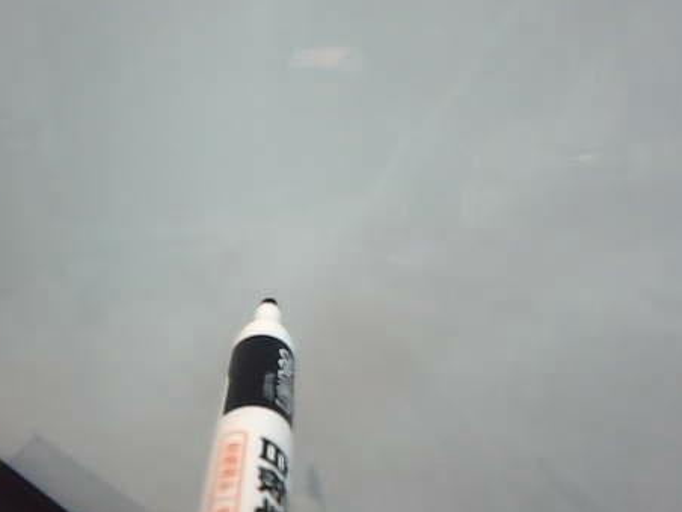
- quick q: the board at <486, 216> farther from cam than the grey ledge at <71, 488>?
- No.
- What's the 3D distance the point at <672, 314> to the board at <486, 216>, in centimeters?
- Approx. 6 centimeters.
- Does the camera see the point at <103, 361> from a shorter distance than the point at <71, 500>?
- Yes.
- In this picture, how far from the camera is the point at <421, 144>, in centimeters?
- Approx. 22 centimeters.
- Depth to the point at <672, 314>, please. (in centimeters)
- Approx. 19 centimeters.
